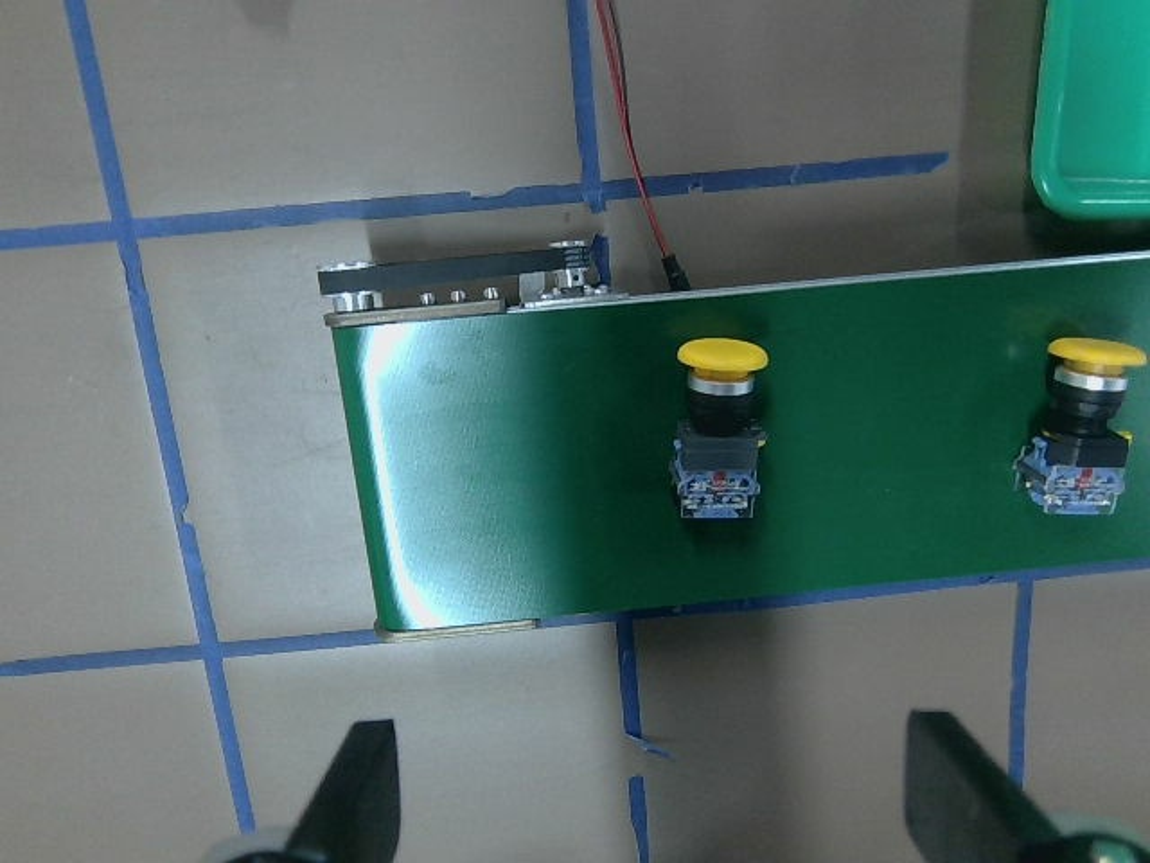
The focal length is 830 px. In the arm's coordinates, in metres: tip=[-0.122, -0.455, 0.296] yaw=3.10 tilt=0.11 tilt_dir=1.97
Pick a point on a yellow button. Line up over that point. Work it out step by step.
Yellow button: at (716, 358)
Spot straight below the gripper: (584, 452)
Gap right in the image ≈ 0.056 m
Gap up in the image ≈ 0.045 m
Image right, in the arm's axes = (cos(yaw), sin(yaw)) = (cos(3.10), sin(3.10)) = (-0.999, 0.042)
Image up, in the arm's axes = (-sin(yaw), cos(yaw)) = (-0.042, -0.999)
Move = gap right · image right + gap up · image up = 0.056 · (-0.999, 0.042) + 0.045 · (-0.042, -0.999) = (-0.058, -0.043) m
Goal = tip + move = (-0.122, -0.455) + (-0.058, -0.043) = (-0.180, -0.498) m
Length of the move = √((-0.058)² + (-0.043)²) = 0.072 m
Lined up before moving (within 0.02 m)? 0.072 ≥ 0.02, so no
